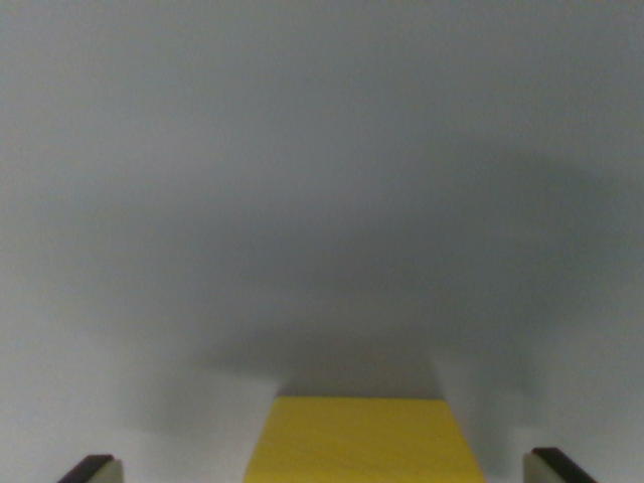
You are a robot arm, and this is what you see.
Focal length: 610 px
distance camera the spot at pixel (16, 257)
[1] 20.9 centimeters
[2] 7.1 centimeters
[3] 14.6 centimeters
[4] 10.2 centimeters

[3]

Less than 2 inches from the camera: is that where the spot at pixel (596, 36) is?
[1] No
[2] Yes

[1]

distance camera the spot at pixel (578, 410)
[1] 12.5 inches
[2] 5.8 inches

[2]

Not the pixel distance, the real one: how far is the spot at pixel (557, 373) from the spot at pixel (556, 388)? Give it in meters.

0.004 meters

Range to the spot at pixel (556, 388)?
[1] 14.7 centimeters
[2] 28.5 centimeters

[1]

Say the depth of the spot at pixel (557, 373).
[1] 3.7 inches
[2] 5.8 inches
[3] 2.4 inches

[2]

